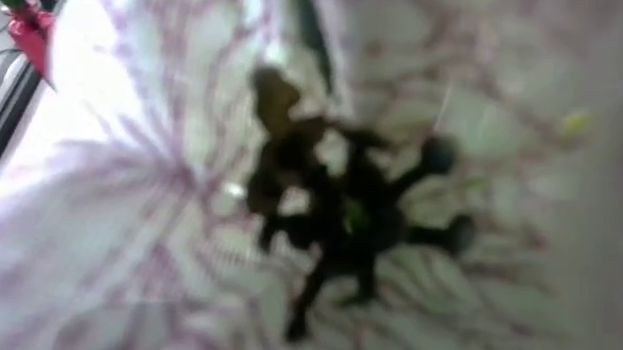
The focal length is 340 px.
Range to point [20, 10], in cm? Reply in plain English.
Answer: The distance between the lens and point [20, 10] is 37.6 cm.
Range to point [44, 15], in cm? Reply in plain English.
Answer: The distance between the lens and point [44, 15] is 39.8 cm.
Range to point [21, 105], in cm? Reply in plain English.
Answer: The distance between the lens and point [21, 105] is 47.1 cm.
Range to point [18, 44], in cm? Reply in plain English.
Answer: The distance between the lens and point [18, 44] is 39.0 cm.
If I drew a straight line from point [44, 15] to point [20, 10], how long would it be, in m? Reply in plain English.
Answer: Straight-line distance, point [44, 15] to point [20, 10]: 0.024 m.
